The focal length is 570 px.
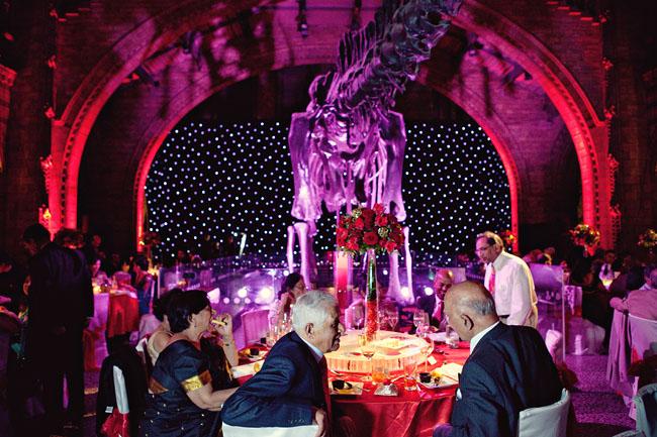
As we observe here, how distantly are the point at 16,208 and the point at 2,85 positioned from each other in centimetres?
175

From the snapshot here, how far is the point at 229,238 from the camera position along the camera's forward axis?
43.5 ft

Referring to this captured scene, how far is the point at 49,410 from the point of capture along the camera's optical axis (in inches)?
162

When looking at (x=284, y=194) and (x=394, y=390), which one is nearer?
(x=394, y=390)

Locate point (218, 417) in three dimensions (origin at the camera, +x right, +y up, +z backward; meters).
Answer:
(-0.46, -0.83, -2.39)

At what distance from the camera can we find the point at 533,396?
188cm

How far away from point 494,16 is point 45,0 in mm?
7182

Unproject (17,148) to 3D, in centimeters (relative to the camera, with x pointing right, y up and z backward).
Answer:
(-453, 102, -833)

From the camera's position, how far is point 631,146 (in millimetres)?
9773

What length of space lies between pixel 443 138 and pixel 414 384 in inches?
536

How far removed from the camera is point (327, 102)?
260 inches

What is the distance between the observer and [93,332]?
20.7 feet

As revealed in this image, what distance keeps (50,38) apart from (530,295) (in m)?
8.19

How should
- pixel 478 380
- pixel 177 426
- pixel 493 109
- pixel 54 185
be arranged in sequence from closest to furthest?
pixel 478 380 < pixel 177 426 < pixel 54 185 < pixel 493 109

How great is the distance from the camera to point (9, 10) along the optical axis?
828cm

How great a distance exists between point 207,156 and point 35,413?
11644 millimetres

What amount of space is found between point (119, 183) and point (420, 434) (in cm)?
1184

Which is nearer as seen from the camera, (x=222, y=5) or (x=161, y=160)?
(x=222, y=5)

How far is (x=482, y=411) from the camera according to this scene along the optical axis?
1.71 m

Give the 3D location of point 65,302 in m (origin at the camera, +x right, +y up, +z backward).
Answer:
(-1.99, -0.63, -4.32)

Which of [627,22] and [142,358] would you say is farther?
[627,22]

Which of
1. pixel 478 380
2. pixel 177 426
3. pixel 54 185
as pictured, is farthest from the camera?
pixel 54 185

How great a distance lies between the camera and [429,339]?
3449 millimetres
